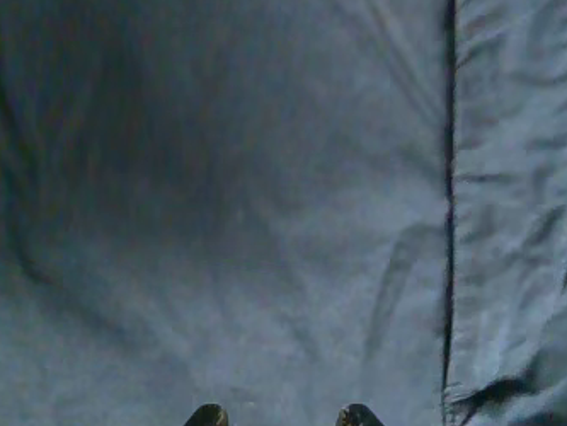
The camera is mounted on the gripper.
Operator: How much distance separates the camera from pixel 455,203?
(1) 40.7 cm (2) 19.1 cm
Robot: 2
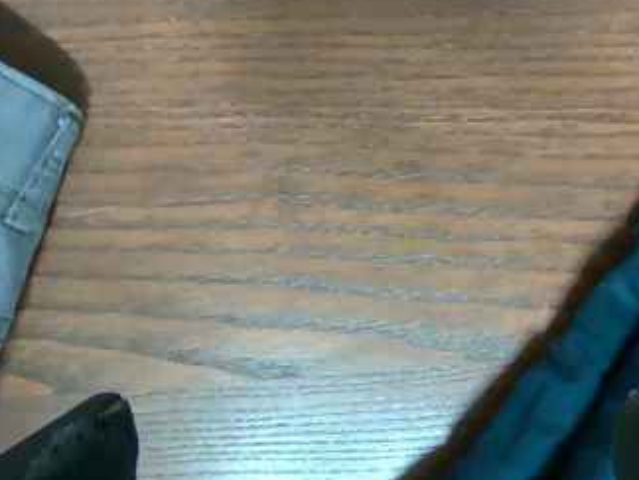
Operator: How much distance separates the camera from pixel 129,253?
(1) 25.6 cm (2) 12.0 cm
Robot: 1
